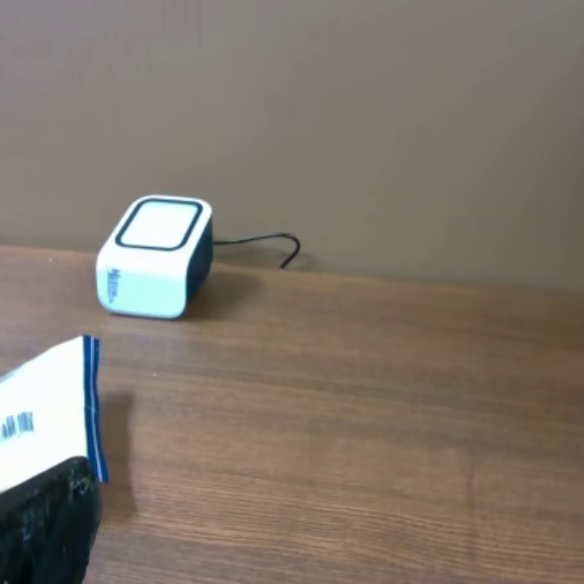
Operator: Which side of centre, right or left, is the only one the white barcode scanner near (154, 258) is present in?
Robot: left
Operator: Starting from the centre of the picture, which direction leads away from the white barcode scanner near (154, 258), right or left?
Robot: right
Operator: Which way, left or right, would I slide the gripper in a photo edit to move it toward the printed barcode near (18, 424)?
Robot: left
